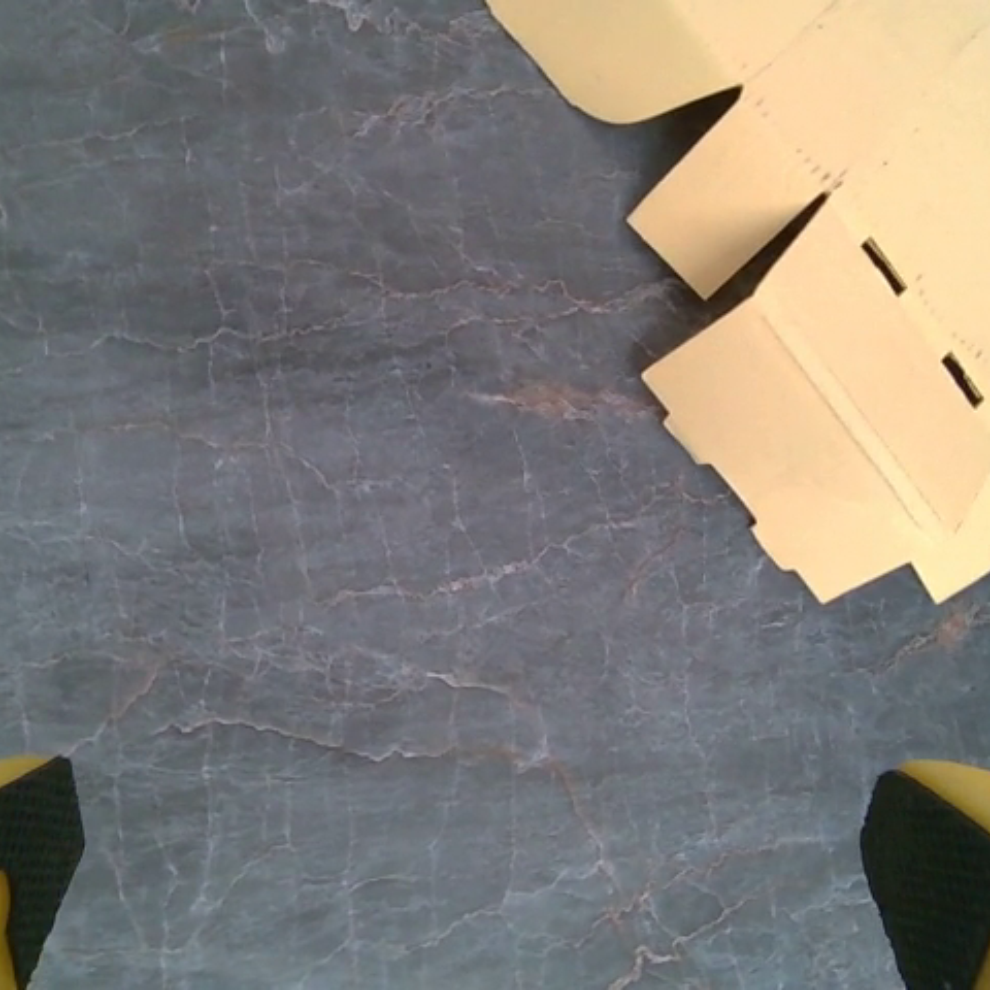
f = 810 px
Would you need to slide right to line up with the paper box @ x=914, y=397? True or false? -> True.
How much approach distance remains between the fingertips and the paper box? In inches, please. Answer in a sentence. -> Only counting the approach direction, the paper box is forward of the fingertip plane by 6.2 inches.
